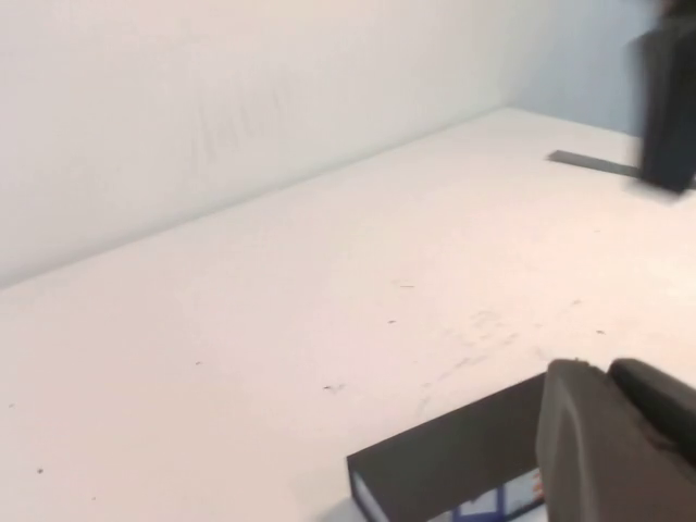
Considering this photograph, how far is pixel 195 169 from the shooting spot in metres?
0.76

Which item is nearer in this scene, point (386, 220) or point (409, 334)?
point (409, 334)

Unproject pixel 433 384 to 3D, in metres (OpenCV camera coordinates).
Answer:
(0.068, 0.088, 0.501)

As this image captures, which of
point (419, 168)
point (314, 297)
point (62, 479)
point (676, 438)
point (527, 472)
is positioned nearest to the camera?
point (676, 438)

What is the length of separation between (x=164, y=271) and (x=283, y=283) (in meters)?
0.14

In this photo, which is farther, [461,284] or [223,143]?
[223,143]

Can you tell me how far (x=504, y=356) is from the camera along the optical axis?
51.5cm

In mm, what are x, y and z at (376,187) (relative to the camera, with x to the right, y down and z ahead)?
(40, -100, 797)

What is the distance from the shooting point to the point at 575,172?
0.74 meters

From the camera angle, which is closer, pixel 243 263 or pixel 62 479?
pixel 62 479

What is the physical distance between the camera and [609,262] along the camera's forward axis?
1.949ft

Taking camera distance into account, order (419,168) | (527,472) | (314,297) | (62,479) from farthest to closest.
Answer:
(419,168) → (314,297) → (62,479) → (527,472)

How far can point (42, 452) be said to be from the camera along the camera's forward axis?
514 millimetres

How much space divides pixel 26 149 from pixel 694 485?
0.70m

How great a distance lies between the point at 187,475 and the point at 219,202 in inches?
15.69

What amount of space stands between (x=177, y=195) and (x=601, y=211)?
0.47 m

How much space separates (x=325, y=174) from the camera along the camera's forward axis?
0.85 m

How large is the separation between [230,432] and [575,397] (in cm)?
43.7

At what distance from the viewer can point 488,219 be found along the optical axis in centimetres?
69.1

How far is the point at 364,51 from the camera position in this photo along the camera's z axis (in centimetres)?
80.1

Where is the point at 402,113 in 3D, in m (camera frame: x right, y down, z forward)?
(0.079, -0.208, 0.874)

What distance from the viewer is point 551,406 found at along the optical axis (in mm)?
105

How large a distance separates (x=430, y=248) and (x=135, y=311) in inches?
11.81
